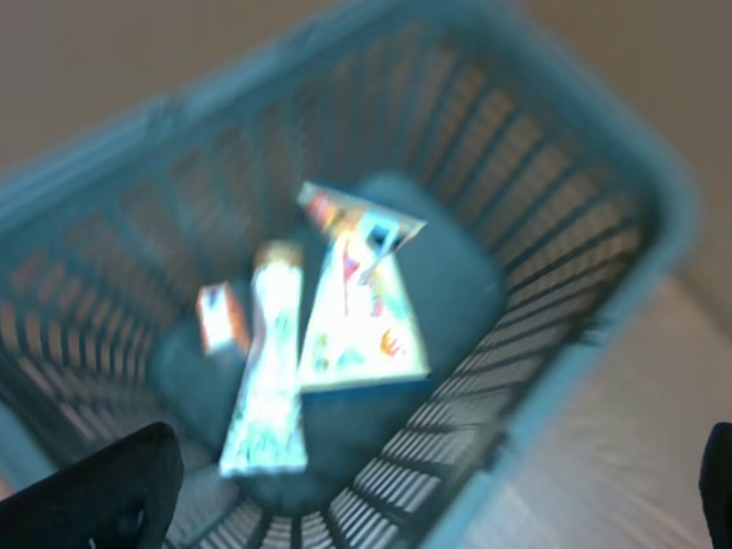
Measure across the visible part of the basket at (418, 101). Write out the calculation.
Actual size: about 44.4 cm
Edge pixels: (7, 476), (655, 138)
Size in the image = sqrt((655 - 7)^2 + (476 - 138)^2) = 731 px
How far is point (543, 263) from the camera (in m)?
0.52
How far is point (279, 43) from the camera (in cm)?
33.7
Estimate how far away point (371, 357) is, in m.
0.50
